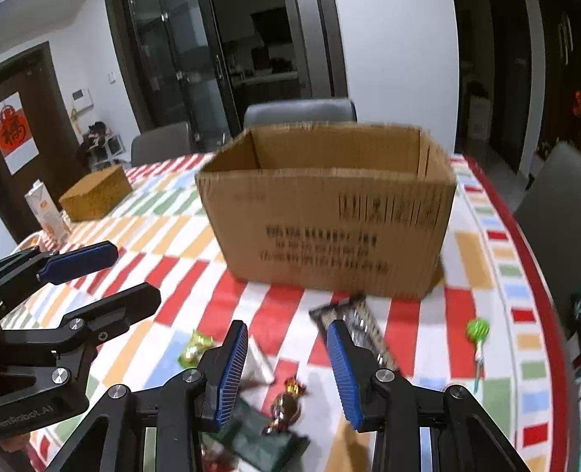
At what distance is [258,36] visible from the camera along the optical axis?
2.827 meters

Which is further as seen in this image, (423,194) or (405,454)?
(423,194)

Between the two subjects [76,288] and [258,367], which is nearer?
[258,367]

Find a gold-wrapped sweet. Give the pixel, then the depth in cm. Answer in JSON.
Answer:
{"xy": [286, 406], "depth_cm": 18.0}

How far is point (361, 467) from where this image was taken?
139mm

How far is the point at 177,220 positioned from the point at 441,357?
0.483 meters

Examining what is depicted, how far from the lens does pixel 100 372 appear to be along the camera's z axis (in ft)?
0.754

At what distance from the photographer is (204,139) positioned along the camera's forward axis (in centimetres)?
177.1

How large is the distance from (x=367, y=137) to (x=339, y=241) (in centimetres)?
15.2

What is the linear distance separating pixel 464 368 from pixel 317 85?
5.194ft

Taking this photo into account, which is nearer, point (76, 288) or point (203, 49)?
point (76, 288)

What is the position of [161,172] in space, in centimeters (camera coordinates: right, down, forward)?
(-40.6, -20.8, 73.2)

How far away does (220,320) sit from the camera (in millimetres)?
280

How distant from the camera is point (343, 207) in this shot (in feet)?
0.668

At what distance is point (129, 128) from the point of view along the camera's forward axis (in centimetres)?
169.0

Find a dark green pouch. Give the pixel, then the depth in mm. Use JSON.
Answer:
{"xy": [267, 438], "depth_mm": 164}

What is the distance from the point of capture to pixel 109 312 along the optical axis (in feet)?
0.302

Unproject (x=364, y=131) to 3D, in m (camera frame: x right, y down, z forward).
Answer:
(0.091, -0.130, 0.291)

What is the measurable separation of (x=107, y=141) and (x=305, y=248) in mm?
2219

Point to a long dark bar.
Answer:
(353,329)

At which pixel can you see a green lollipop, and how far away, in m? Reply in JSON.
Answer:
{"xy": [478, 338], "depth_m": 0.193}
